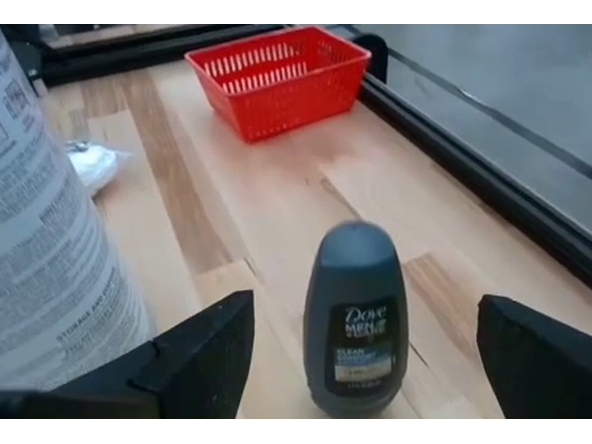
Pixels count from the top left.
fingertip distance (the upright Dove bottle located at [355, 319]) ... 4.9 cm.
